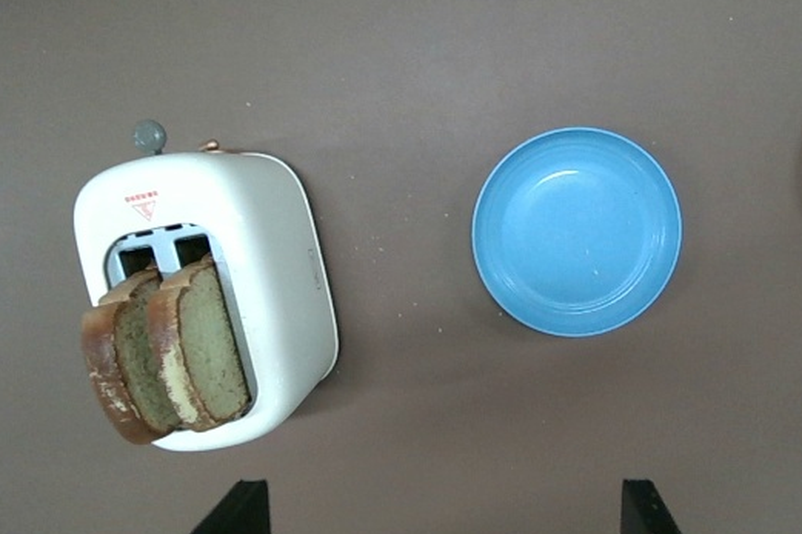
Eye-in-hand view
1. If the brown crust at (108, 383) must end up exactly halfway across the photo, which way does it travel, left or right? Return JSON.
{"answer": "right"}
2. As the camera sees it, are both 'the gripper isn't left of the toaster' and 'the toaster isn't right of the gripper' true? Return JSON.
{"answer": "yes"}
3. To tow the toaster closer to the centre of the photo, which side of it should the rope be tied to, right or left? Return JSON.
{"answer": "right"}
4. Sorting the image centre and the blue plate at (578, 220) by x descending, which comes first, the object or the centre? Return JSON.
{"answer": "the object"}
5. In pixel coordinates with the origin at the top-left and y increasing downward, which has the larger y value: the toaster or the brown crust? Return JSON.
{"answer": "the brown crust"}
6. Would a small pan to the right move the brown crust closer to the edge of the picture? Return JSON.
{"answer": "yes"}
